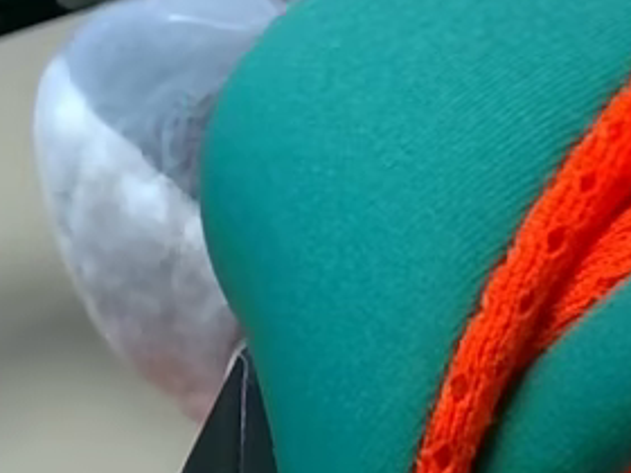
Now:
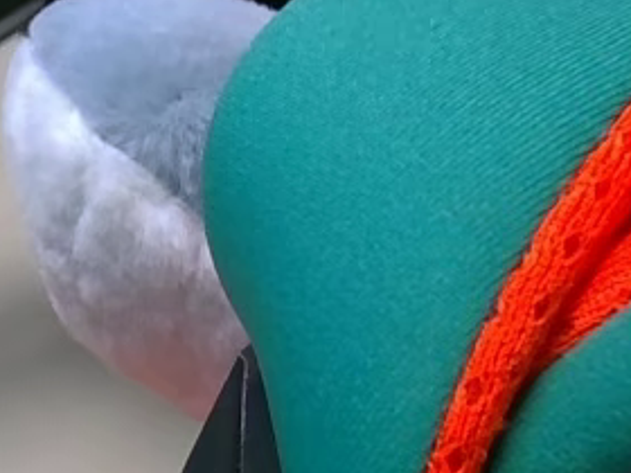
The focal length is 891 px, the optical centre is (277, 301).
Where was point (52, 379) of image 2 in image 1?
[76, 405]
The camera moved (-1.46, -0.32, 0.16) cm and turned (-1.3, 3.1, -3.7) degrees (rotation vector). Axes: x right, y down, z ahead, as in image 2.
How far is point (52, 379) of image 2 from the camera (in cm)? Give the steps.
Match in image 1: (76, 405)
Lens distortion: small
With the camera's turn undone = (76, 405) rotated by (1.3, -3.1, 3.7) degrees = (19, 371)
Disparity in x = 19 - 52 = -33 px
Pixels from centre = 19 - 277 = -258 px
Depth = (focal length * move right - pixels from centre * move ahead) / disparity = (891 * (-1.46) - (-258) * 0.16) / (-33) = (-1300.86 - (-41.28)) / (-33) = -1259.58 / (-33) = 38.2 cm
